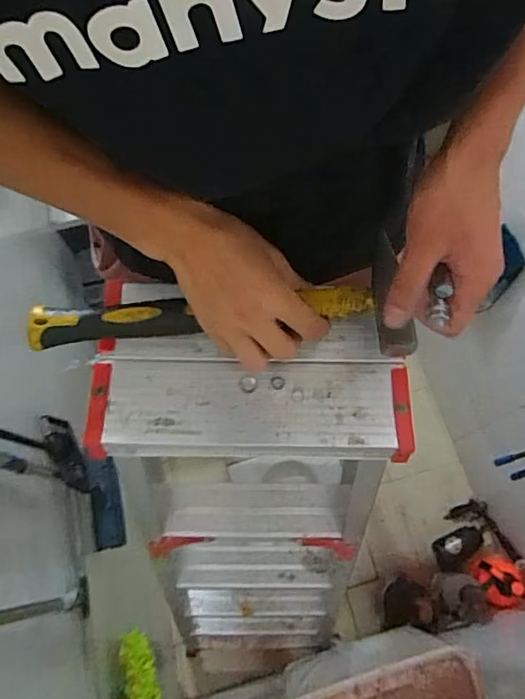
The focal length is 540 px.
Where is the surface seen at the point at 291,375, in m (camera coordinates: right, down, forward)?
(0.026, 0.021, 0.499)

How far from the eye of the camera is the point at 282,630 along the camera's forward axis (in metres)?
1.471

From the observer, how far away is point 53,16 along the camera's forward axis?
0.806 feet

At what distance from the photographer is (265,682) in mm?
1711

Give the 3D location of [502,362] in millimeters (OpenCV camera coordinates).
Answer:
(640, 27, 1449)

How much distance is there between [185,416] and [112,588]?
1.209m

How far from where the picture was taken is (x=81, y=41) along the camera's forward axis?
256 mm

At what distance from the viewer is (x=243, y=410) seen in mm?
484

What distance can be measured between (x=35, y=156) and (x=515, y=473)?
54.41 inches

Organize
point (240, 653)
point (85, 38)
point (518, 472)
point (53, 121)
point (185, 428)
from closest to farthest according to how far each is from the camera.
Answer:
point (85, 38) < point (53, 121) < point (185, 428) < point (518, 472) < point (240, 653)

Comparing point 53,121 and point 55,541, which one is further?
point 55,541

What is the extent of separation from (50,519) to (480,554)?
4.567 feet

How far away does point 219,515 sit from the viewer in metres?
0.727

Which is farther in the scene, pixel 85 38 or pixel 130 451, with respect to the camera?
pixel 130 451

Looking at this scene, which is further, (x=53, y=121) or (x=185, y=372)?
(x=185, y=372)

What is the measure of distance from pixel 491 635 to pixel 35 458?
1419mm

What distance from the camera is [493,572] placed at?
5.816 ft

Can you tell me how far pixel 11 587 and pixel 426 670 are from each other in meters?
0.792

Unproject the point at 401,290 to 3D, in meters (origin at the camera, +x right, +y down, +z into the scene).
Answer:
(0.100, -0.045, 0.386)

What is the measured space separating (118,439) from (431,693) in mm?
960

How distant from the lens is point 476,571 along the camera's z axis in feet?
5.929

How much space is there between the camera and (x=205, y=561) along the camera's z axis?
38.42 inches

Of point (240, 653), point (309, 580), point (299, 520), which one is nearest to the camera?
point (299, 520)
